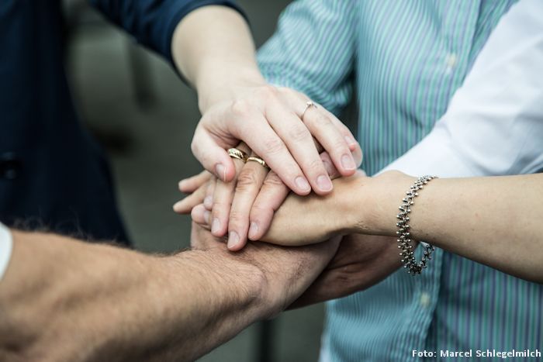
Prompt: What is the distance between the camera and the silver beaded bracelet at (x=406, y=230)? Use centimetres. A rough figure will do.
Response: 71

Prompt: Need the silver beaded bracelet at (x=406, y=230)'s length. Use centimetres. A rough figure will do.
Response: 8

